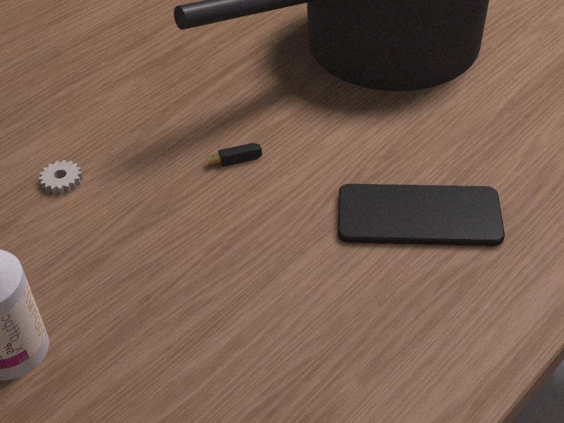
the spot at <450, 188> depth estimate:
79.6 cm
which nearer the plug at <235, 155> vs the spot at <490, 19>:
the plug at <235, 155>
the phone at <419, 214> z distance from camera:
77.4 cm
the gear at <64, 182> z-depth:
81.9 cm
distance from camera to the spot at <459, 19>:
86.8 cm
the spot at <137, 283> distance to camera:
74.0 cm
